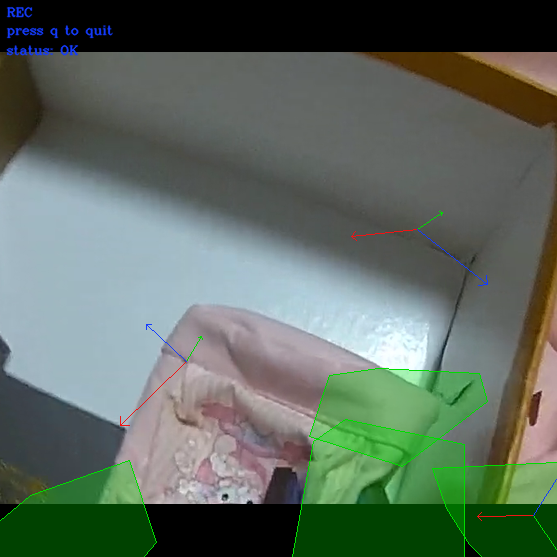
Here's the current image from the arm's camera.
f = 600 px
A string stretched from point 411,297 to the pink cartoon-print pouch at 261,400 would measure 13cm.
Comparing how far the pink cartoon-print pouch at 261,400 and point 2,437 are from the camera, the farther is point 2,437.
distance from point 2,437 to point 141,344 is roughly 7cm
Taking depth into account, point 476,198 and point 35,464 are 20cm apart.
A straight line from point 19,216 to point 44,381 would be 9cm long.
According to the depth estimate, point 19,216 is 28cm from the camera.
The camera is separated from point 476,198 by 24cm.
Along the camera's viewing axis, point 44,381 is 24cm out.
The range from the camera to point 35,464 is 20cm.
